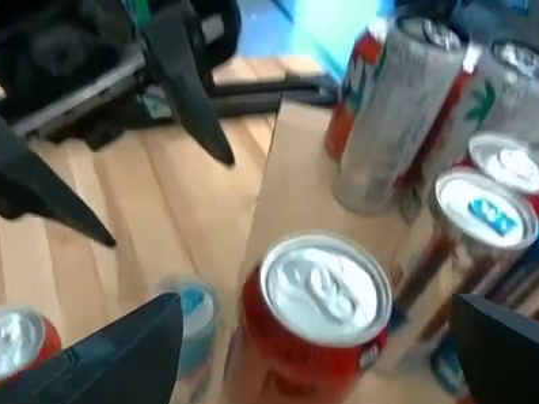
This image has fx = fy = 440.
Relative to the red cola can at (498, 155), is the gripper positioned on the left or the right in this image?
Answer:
Left
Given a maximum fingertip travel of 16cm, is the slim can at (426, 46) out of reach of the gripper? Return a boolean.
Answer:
True
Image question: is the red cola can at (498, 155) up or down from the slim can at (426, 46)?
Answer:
Down
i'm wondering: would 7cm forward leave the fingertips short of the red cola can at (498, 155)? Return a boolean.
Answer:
True
